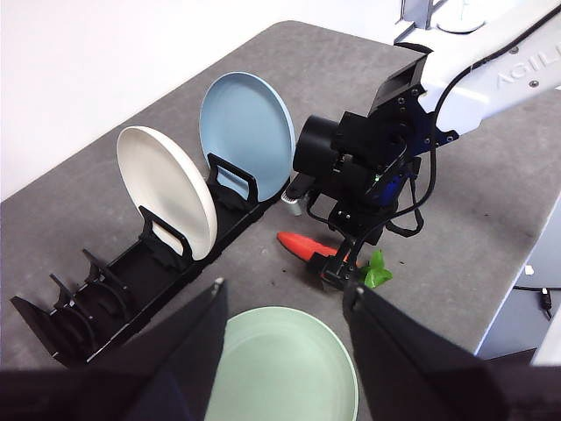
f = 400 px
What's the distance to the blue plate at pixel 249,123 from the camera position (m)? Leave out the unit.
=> 0.631
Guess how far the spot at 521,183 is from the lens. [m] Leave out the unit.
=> 0.633
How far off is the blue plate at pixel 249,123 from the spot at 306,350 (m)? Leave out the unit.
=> 0.351
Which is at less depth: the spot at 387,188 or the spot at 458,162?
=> spot at 387,188
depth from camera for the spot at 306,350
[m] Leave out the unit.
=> 0.490
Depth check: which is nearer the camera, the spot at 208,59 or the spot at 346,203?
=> spot at 346,203
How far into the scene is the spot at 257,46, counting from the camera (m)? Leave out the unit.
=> 1.029
